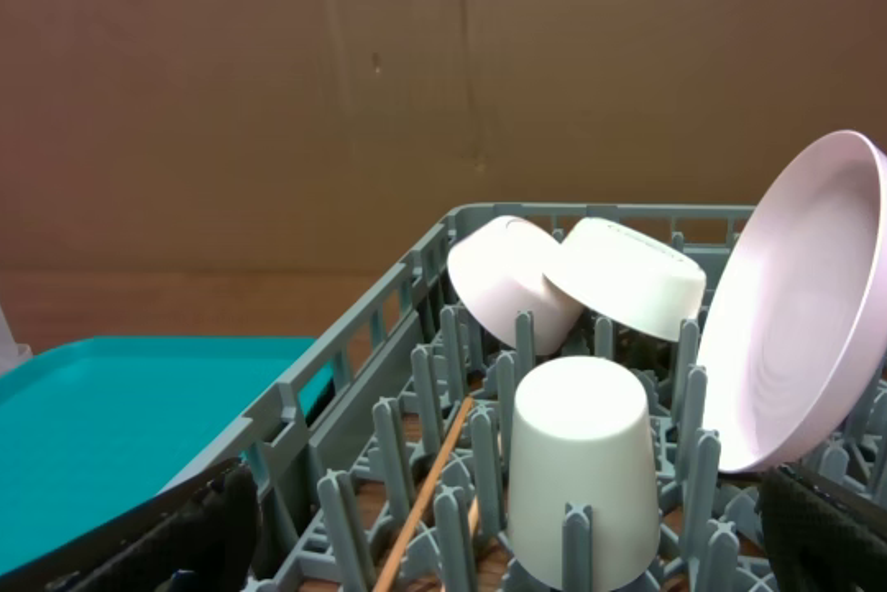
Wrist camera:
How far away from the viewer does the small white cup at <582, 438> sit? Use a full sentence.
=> In camera coordinates, the small white cup at <582, 438> has a depth of 20.2 centimetres.
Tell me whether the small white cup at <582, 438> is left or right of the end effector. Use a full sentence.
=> From the hand's current position, the small white cup at <582, 438> is to the right.
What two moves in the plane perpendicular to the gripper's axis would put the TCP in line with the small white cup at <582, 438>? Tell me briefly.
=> You'd move 2.7 centimetres right and 6.2 centimetres down.
